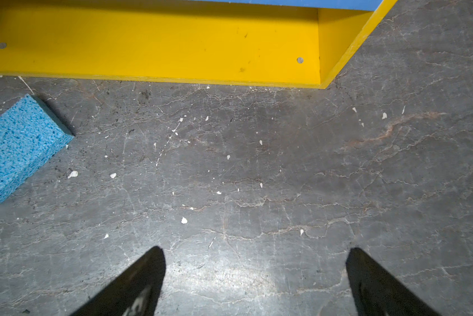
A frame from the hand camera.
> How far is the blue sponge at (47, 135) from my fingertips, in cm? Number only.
31.5
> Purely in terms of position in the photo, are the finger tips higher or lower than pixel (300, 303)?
higher
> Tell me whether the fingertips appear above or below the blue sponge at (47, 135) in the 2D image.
below
